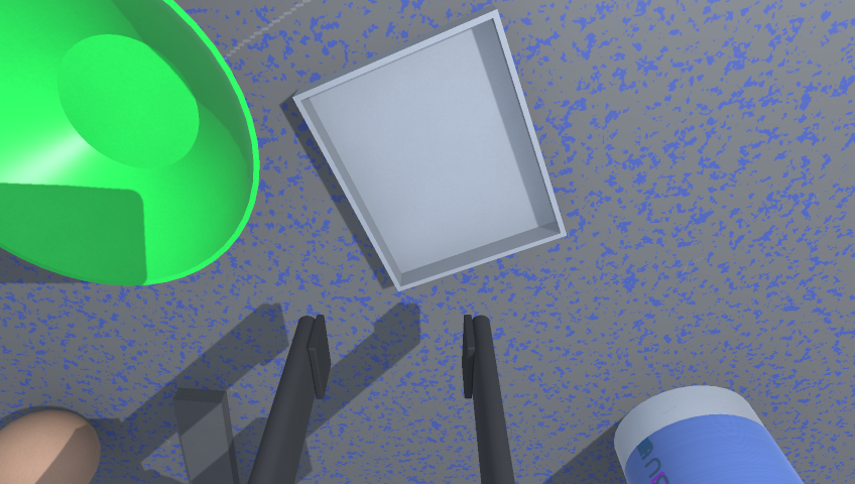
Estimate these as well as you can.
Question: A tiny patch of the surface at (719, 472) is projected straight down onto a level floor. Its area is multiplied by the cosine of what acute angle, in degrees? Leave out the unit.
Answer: 90

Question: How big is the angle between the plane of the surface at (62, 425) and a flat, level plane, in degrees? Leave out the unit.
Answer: 74

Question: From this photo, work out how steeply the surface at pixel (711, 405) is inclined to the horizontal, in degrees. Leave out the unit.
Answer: 90

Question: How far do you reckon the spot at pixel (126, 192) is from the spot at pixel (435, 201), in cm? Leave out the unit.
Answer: 9.6

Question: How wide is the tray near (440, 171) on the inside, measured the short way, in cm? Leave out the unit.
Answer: 5.6

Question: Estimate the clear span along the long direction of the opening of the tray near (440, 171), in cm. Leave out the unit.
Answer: 6.9

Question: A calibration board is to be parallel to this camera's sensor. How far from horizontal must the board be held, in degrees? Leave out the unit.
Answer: 32

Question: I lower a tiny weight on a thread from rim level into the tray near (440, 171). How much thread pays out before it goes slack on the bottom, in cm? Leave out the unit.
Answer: 0.8

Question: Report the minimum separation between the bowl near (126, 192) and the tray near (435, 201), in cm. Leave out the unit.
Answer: 1.6

